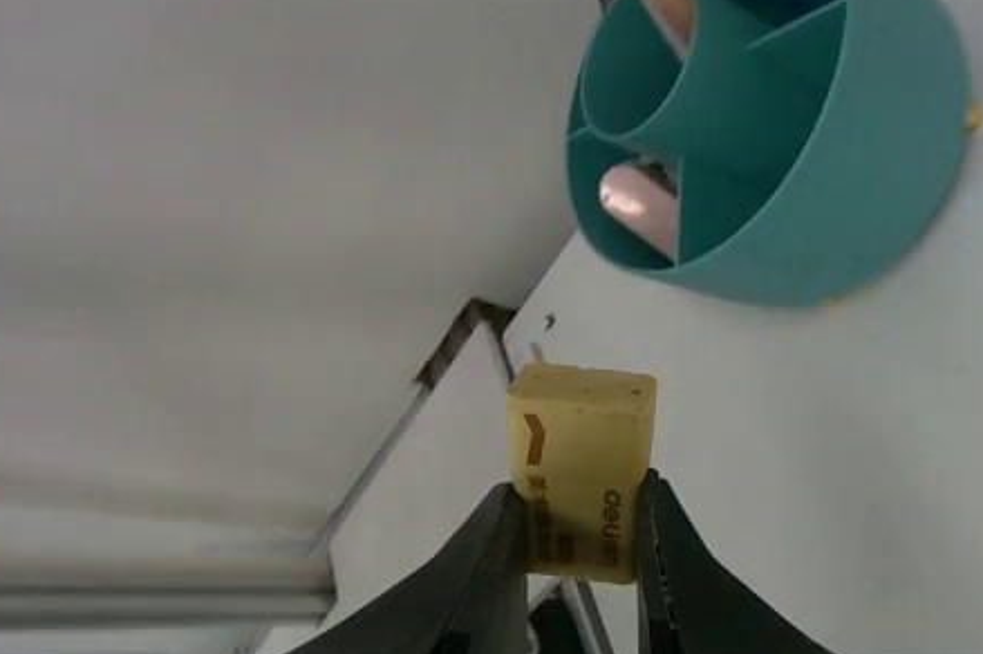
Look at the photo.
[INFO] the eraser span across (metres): 0.02
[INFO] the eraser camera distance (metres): 0.13
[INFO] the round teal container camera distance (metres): 0.29
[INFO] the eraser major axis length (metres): 0.03
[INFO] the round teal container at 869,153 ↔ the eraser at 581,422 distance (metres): 0.20
